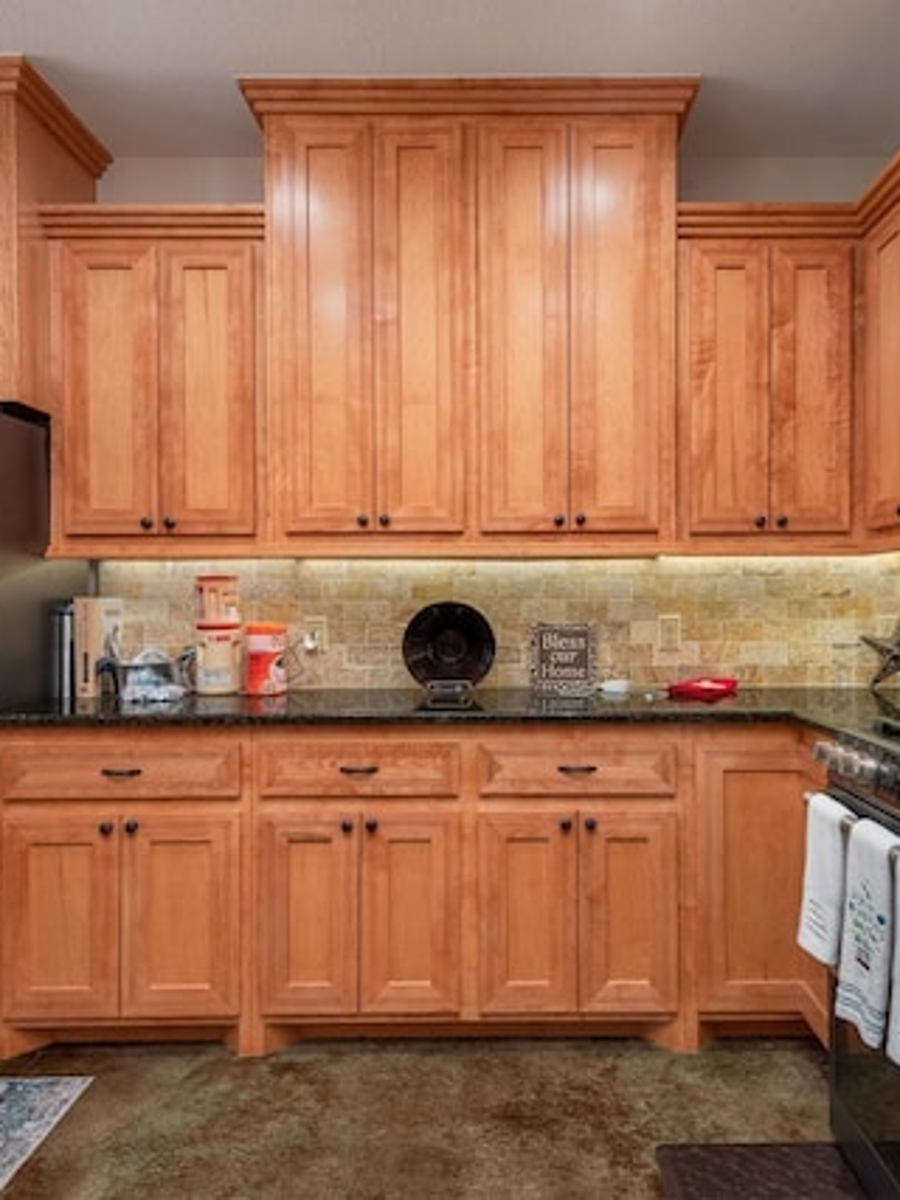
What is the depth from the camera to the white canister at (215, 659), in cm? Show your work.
Opposite edges: (219, 622), (217, 696)
Physical span parallel to the image plane ≈ 24.6 cm
Span in the image = √((219 - 217)² + (696 - 622)²) = 74 px
Focal length ≈ 880 px
Depth = focal length × physical span / span in the image = 880 × 24.6 / 74 = 292.5 cm
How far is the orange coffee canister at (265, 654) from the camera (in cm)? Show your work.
Opposite edges: (266, 621), (264, 696)
Physical span parallel to the image plane ≈ 25.1 cm
Span in the image = √((266 - 264)² + (696 - 621)²) = 75 px
Depth = focal length × physical span / span in the image = 880 × 25.1 / 75 = 294.5 cm
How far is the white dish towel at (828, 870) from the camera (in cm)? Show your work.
Opposite edges: (831, 796), (818, 963)
Physical span parallel to the image plane ≈ 35.2 cm
Span in the image = √((831 - 818)² + (963 - 796)²) = 168 px
Depth = focal length × physical span / span in the image = 880 × 35.2 / 168 = 184.4 cm
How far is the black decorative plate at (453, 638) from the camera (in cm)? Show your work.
Opposite edges: (400, 643), (496, 643)
Physical span parallel to the image plane ≈ 32.6 cm
Span in the image = 496 - 400 = 96 px
Depth = focal length × physical span / span in the image = 880 × 32.6 / 96 = 298.8 cm
